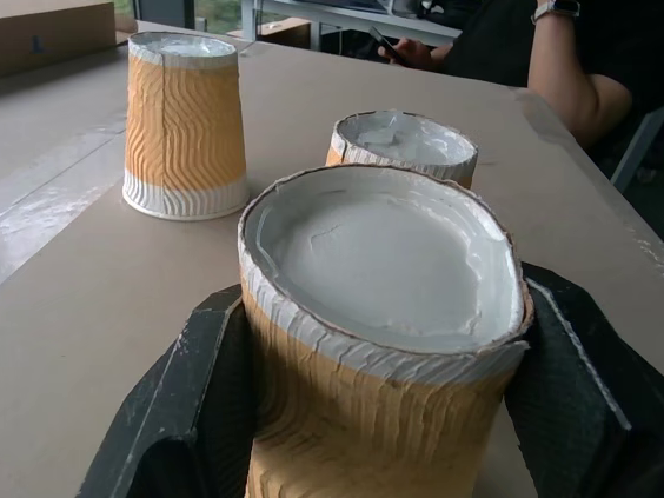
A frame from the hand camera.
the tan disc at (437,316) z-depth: Not visible.
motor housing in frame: 0.
pixel of the seated person: (578,48)
